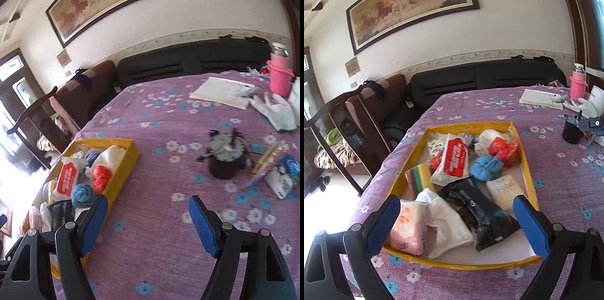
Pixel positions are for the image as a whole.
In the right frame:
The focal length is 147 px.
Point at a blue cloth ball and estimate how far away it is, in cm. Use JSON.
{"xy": [487, 168], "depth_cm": 24.8}
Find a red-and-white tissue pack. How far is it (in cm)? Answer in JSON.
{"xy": [454, 158], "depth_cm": 27.5}
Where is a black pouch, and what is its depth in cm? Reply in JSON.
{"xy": [481, 213], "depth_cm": 17.6}
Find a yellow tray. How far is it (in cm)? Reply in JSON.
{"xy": [527, 175], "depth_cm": 22.0}
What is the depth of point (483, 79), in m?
1.397
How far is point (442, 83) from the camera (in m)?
1.516
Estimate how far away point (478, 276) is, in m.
0.140
